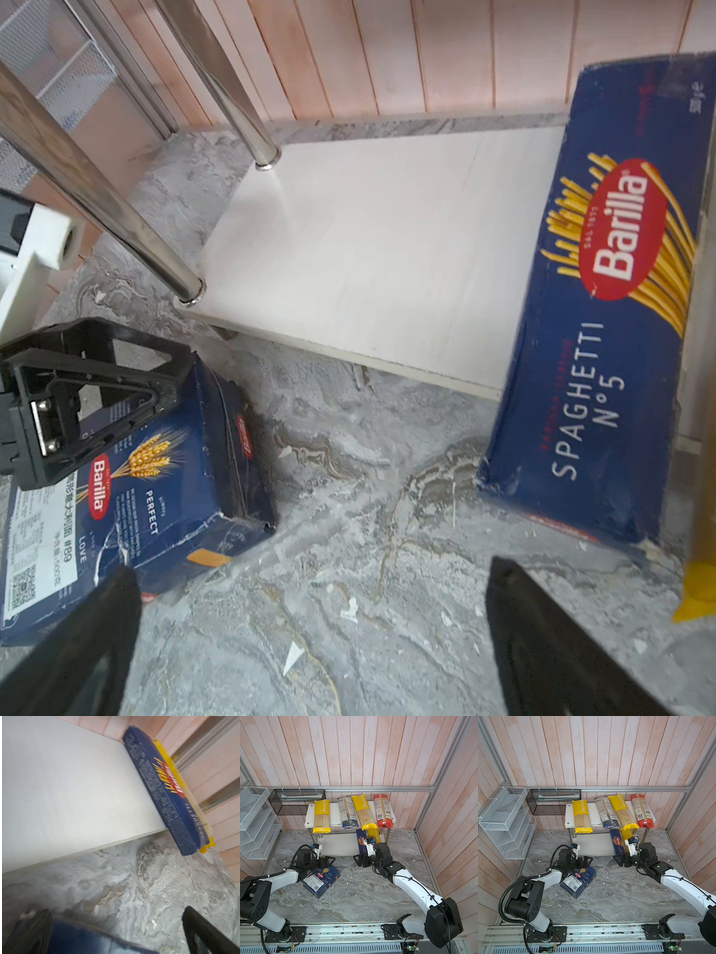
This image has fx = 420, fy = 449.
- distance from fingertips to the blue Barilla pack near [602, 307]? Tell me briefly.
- Distance is 182 millimetres.
